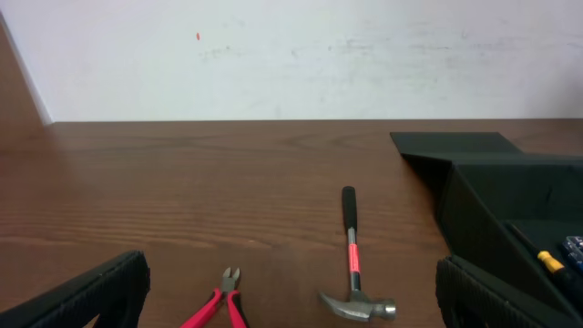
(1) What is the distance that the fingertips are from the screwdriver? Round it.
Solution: 12 in
